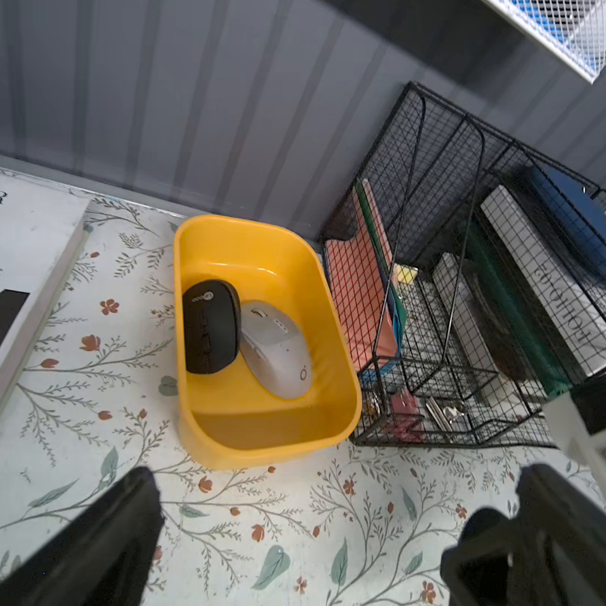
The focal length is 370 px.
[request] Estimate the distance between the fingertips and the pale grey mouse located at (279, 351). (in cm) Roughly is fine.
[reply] Around 28 centimetres.
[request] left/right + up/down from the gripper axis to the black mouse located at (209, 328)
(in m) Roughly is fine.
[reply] 0.12 metres to the left / 0.11 metres down.
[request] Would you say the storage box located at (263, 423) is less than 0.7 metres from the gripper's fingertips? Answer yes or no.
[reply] Yes.
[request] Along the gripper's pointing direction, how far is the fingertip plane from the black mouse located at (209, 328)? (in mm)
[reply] Around 226 millimetres.
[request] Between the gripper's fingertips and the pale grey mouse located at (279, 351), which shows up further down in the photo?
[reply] The gripper's fingertips.
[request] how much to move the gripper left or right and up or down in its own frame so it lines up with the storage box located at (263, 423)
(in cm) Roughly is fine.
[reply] 7 centimetres to the left / 19 centimetres down.
